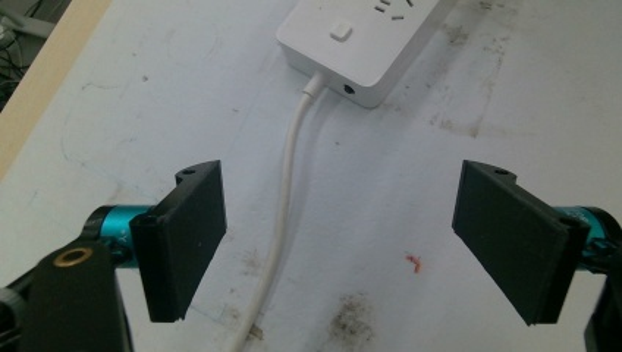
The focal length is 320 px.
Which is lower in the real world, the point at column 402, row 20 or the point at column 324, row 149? The point at column 324, row 149.
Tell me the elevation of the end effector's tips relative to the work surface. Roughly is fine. 98 mm.
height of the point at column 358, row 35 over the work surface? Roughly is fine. 29 mm.
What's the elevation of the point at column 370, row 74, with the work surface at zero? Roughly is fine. 29 mm.
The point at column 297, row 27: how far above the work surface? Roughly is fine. 30 mm.
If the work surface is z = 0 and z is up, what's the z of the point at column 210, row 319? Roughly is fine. 0 mm.
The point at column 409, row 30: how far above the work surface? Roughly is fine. 29 mm.
